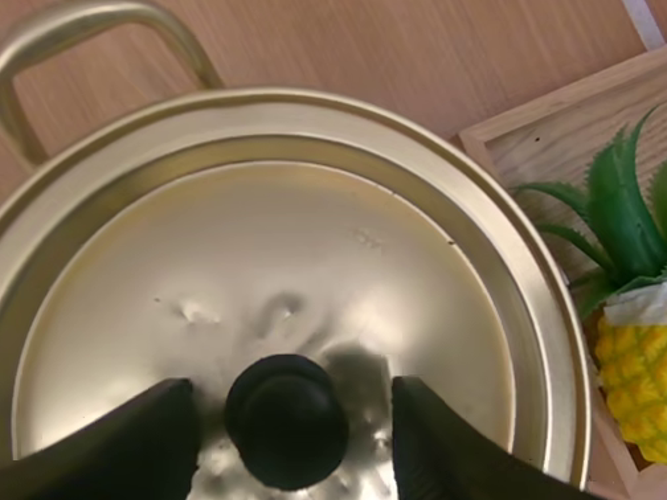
Measured in 3D, the distance from the black knob seen at (287, 421) to the point at (60, 341) is 0.065 m.
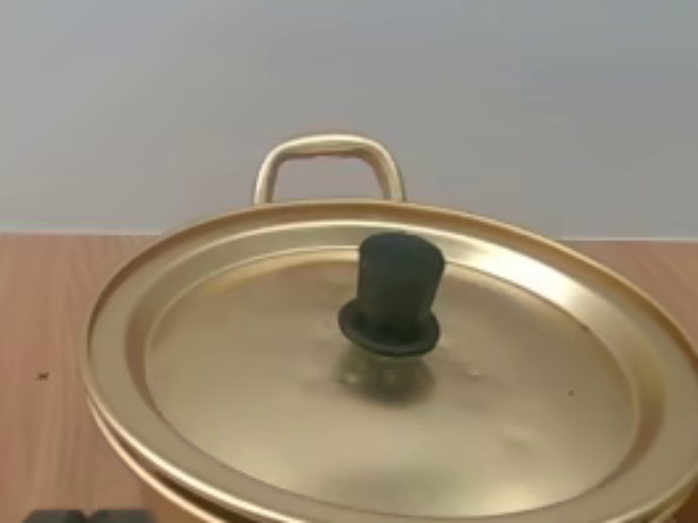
Measured in 3D, the distance from the lid seen at (395, 381) to the point at (585, 421) is 0.048 m.
